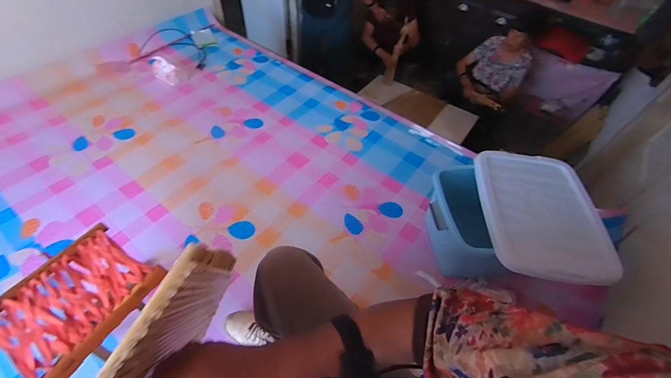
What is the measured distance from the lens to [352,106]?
4.641 feet

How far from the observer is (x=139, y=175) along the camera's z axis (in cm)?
114.0

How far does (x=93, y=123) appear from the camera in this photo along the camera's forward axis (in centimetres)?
127.8

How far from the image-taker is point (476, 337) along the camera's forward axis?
0.911 feet

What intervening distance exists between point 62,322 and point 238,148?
0.766 metres

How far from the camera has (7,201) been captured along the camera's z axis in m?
1.013

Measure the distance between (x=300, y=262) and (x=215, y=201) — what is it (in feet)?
2.214

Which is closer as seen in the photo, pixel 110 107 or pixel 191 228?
pixel 191 228

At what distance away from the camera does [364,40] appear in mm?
2193

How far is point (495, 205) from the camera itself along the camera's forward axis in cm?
81.6

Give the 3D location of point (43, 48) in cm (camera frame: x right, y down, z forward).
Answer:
(-133.3, -63.9, 140.1)

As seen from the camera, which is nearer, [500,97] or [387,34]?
[500,97]

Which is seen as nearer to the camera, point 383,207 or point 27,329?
point 27,329

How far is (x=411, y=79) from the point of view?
219.3cm

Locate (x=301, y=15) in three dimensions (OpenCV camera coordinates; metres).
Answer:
(-0.230, -1.182, 2.099)

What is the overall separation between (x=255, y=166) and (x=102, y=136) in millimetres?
642

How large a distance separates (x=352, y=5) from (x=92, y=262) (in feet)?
6.664

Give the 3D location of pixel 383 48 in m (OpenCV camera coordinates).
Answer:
(0.335, -0.987, 2.160)

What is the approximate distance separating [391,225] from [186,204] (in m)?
0.722

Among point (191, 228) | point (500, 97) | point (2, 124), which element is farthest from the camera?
point (500, 97)

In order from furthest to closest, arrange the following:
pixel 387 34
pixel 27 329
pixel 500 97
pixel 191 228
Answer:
1. pixel 387 34
2. pixel 500 97
3. pixel 191 228
4. pixel 27 329

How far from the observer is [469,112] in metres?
2.084

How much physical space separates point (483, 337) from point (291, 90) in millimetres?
1381
